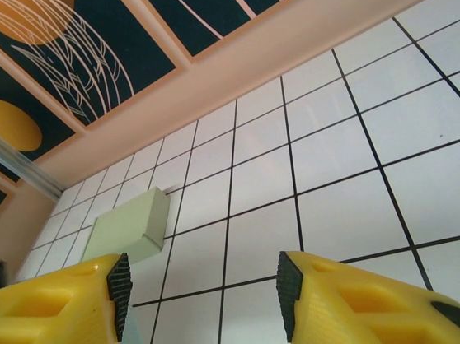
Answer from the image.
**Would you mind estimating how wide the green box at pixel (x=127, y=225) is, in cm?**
16.2 cm

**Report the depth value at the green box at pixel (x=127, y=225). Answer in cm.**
52.5 cm

